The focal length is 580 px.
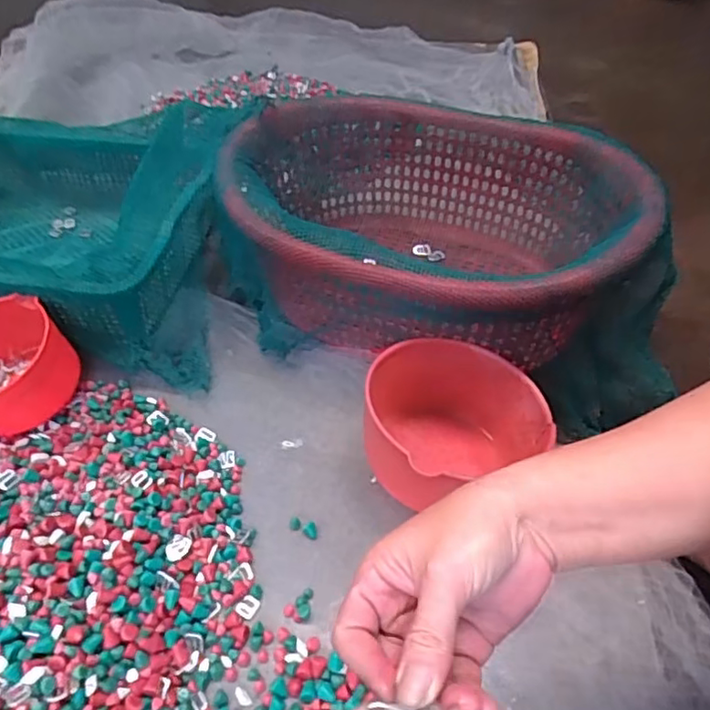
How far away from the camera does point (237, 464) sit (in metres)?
0.65

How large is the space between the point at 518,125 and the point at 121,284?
564 millimetres

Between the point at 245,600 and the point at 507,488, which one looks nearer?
the point at 507,488

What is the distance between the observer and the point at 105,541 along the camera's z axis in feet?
1.81

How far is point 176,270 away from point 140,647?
0.48m

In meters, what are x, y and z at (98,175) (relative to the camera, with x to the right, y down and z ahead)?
(-0.423, -0.295, 0.960)

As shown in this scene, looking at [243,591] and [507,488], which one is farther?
[243,591]

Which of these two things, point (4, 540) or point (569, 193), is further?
point (569, 193)

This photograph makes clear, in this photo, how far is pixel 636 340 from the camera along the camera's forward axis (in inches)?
25.56

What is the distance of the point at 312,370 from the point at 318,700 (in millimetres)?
363

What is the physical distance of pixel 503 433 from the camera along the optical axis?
64.2 centimetres

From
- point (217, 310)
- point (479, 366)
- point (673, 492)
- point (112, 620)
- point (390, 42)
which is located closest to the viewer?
point (673, 492)

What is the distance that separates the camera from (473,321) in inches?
24.58

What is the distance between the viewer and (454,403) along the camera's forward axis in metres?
0.67

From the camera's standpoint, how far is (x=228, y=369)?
2.427ft

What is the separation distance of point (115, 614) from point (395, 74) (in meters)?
1.34

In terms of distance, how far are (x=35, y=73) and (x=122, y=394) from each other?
2.910 ft

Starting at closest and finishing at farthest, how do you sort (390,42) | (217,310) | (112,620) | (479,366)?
(112,620), (479,366), (217,310), (390,42)

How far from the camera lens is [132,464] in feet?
2.05

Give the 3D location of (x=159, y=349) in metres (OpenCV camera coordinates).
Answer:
(-0.240, -0.006, 0.713)

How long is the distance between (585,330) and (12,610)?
0.67 m

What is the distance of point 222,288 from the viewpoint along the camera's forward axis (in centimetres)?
84.4

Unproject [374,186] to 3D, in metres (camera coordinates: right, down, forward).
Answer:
(0.032, -0.273, 0.944)
